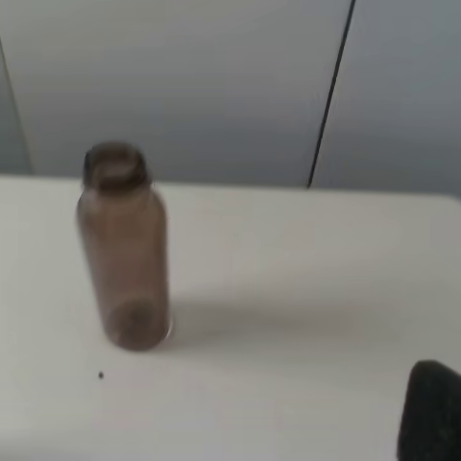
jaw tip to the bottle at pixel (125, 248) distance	29 cm
